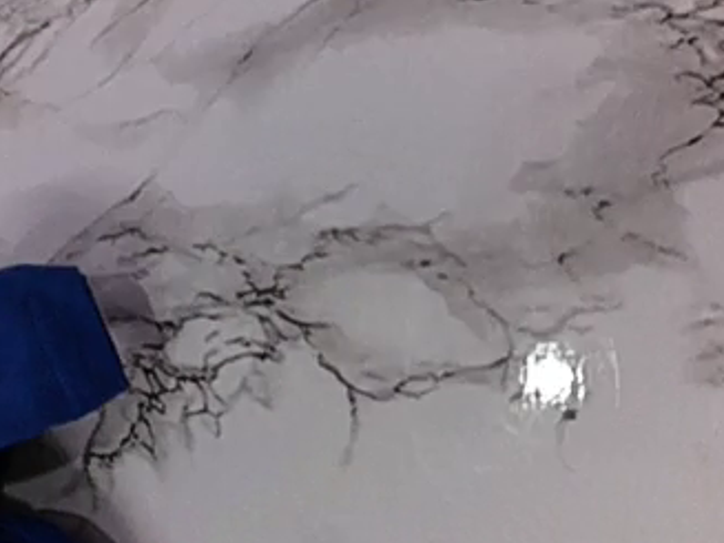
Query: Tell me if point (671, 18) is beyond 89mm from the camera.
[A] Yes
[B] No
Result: [A]
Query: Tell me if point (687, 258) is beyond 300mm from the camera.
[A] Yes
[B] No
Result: [B]
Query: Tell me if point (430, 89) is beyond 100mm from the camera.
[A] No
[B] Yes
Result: [B]
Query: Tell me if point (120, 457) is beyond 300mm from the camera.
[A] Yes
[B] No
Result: [B]
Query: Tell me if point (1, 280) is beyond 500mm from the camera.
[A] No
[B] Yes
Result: [A]
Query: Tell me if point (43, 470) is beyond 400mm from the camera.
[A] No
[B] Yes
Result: [A]
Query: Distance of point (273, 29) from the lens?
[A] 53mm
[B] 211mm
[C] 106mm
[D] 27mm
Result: [B]
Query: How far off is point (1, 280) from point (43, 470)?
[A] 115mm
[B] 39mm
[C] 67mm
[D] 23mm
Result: [C]
